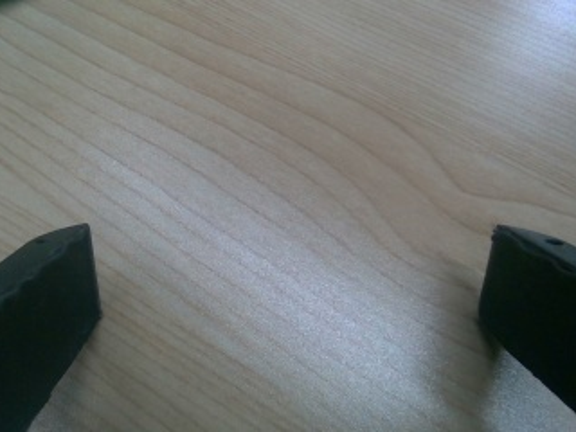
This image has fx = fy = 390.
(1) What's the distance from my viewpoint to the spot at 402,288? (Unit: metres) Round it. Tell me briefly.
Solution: Looking through the camera, the spot at 402,288 is about 0.10 m away.
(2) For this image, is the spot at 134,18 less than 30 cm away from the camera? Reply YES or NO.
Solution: YES
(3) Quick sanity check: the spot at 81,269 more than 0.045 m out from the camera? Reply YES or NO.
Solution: YES
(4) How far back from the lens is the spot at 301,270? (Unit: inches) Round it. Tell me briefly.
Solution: Seen from the camera, the spot at 301,270 lies at a depth of 4 in.
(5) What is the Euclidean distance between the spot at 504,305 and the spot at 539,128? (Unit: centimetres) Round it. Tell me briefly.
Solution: The straight-line distance between the spot at 504,305 and the spot at 539,128 is 7 cm.
